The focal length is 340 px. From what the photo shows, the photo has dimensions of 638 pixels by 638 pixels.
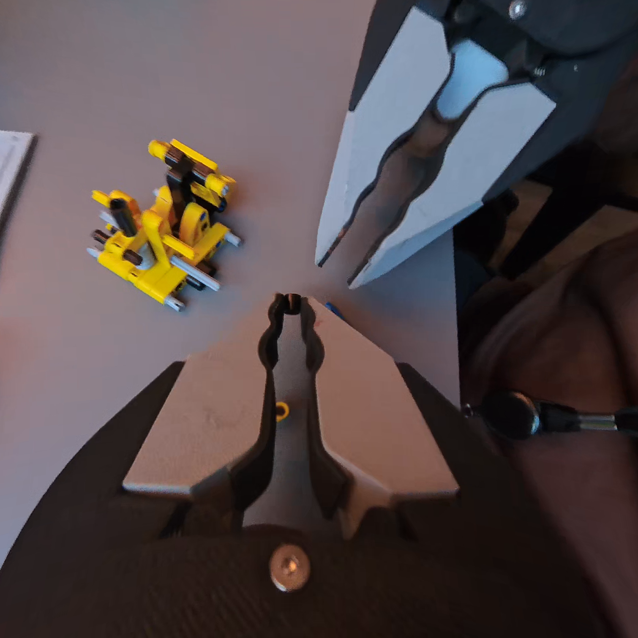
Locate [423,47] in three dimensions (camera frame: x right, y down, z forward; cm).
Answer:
(3.9, -10.4, 13.9)

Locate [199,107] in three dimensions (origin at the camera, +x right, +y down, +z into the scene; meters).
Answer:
(-0.081, -0.138, 0.223)

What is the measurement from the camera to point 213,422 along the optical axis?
0.246 feet

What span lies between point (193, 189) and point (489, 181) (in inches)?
5.33

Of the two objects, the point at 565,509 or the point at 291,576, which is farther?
the point at 565,509

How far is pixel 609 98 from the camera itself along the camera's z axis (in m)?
0.260

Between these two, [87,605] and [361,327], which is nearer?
[87,605]

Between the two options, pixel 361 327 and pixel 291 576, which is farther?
pixel 361 327

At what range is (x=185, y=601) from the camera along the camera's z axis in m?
0.044

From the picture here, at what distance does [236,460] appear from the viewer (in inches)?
2.63

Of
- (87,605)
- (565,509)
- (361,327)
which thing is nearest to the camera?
(87,605)

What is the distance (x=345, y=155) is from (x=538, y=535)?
14.2 cm

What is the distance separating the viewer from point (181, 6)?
26.2cm

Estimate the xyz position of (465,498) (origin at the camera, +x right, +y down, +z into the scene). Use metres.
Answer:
(0.027, 0.034, 0.064)

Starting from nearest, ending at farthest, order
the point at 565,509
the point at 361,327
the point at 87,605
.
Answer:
the point at 87,605
the point at 361,327
the point at 565,509

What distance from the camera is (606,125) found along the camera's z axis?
0.283m

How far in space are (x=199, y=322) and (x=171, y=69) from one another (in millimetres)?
190

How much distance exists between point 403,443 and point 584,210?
460 mm

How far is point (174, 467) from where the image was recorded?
65mm

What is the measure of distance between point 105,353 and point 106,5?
0.269 meters

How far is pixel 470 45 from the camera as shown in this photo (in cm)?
15.0

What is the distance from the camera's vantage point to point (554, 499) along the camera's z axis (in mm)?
210

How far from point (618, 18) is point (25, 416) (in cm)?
26.8
